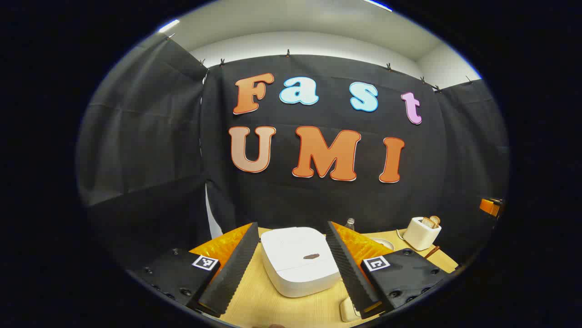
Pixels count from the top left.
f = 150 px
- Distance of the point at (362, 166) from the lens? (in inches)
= 28.5
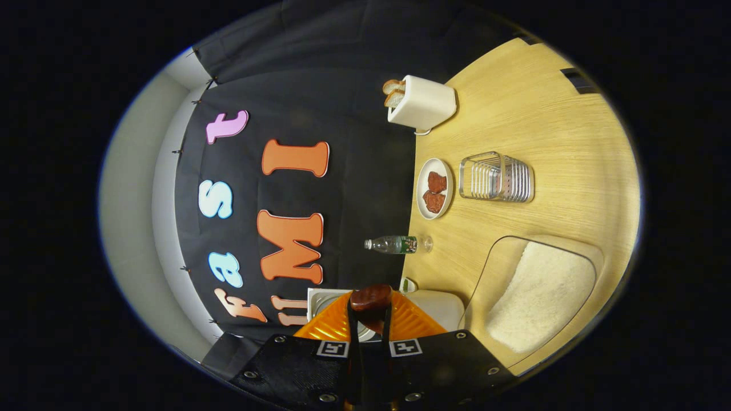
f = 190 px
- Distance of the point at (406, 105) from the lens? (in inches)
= 15.3
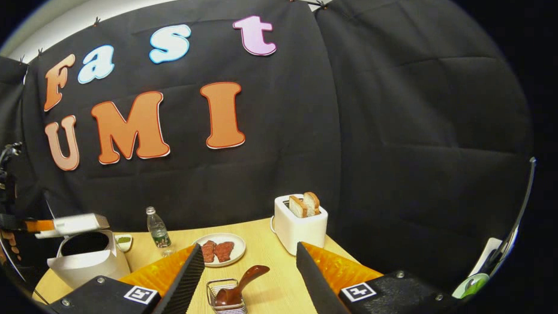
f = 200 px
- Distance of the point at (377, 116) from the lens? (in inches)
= 28.0
